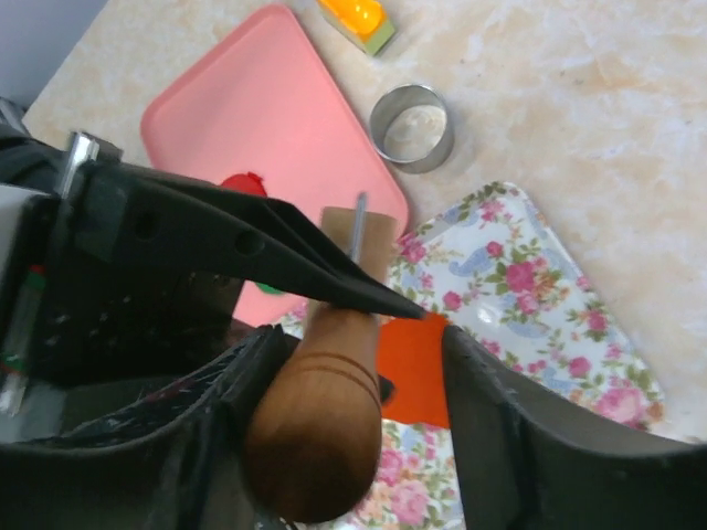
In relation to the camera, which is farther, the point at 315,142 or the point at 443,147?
the point at 315,142

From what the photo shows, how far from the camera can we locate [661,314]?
13.09 inches

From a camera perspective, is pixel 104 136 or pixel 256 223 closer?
pixel 256 223

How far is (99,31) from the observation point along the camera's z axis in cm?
63.3

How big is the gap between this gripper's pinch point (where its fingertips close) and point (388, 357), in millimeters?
263

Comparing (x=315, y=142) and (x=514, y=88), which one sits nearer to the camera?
(x=514, y=88)

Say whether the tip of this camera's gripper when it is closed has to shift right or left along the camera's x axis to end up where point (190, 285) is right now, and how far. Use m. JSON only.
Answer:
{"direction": "left", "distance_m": 0.062}

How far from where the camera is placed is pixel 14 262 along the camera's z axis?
0.406ft

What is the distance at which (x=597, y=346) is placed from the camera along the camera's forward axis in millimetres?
344

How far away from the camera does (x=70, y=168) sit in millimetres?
126

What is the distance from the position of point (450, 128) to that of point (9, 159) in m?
0.319

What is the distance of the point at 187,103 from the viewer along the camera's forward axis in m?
0.551

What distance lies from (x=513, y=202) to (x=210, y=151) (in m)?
0.326

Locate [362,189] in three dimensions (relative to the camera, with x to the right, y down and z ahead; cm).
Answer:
(0.9, -7.0, 44.3)

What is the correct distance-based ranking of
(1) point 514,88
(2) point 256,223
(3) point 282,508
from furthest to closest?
(1) point 514,88, (2) point 256,223, (3) point 282,508

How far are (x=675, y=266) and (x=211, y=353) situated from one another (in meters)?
0.328

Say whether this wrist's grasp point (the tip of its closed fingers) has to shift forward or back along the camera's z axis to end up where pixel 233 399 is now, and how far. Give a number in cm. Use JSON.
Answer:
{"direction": "back", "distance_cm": 6.1}

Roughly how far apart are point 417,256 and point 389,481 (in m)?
0.188

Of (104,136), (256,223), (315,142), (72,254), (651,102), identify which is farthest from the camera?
(104,136)

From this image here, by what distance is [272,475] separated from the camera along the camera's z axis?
9.0cm

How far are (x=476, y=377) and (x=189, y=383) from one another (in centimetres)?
5.8

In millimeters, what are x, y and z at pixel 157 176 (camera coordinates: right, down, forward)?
(-54, -25, 134)

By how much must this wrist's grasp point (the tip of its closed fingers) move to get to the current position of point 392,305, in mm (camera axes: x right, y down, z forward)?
(12, -6, 30)

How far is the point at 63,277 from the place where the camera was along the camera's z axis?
12.4cm

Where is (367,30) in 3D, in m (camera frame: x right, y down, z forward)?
(0.013, -0.210, 0.426)

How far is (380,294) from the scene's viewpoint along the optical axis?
0.182 meters

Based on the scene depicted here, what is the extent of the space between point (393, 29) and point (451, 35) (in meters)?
0.054
